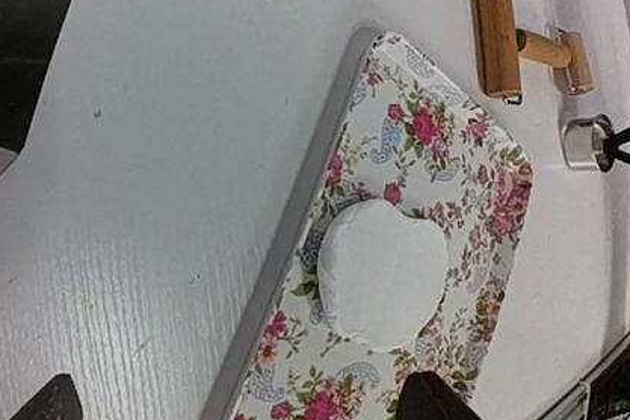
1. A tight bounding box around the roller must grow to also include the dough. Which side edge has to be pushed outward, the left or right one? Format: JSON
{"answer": "left"}
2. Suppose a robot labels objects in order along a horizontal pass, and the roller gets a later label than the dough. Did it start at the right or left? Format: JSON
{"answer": "left"}
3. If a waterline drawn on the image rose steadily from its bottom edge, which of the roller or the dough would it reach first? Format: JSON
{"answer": "the dough"}
